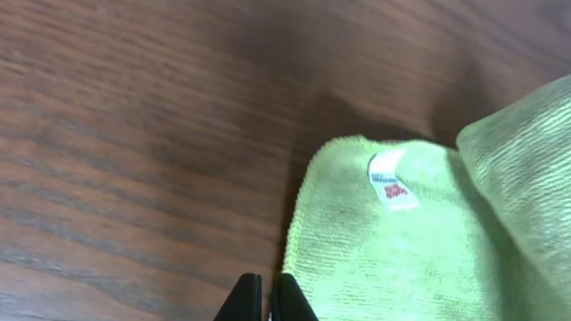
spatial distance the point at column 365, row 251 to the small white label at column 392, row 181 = 4 centimeters
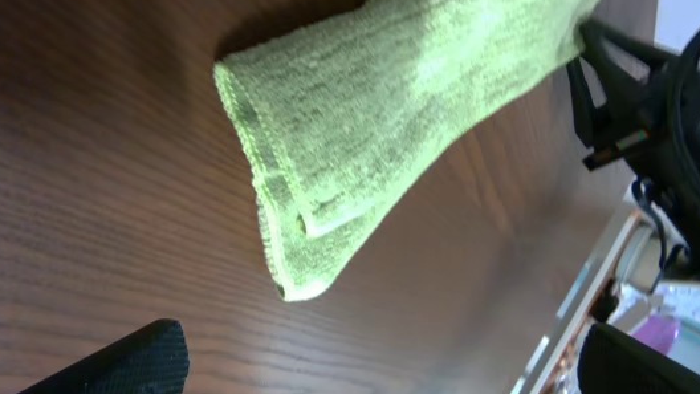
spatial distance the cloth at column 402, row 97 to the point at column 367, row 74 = 3 centimeters
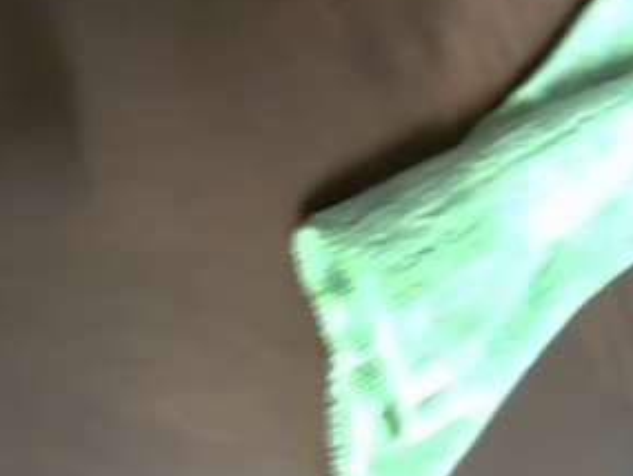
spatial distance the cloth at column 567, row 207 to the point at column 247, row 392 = 13 centimeters
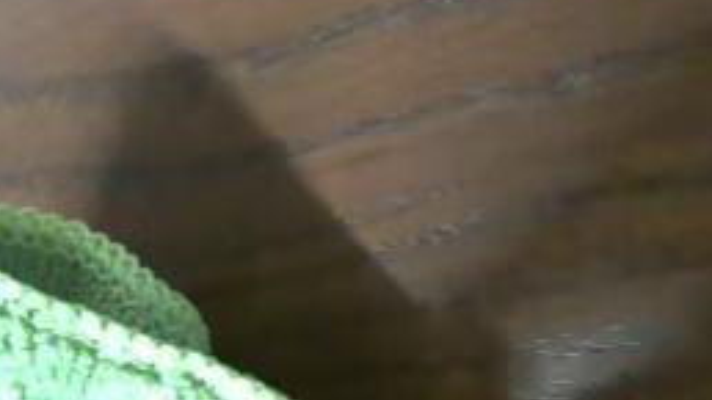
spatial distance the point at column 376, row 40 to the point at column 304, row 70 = 1 centimeter
